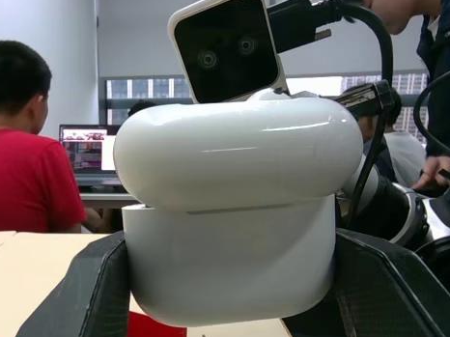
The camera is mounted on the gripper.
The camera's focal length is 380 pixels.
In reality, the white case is 49mm wide.
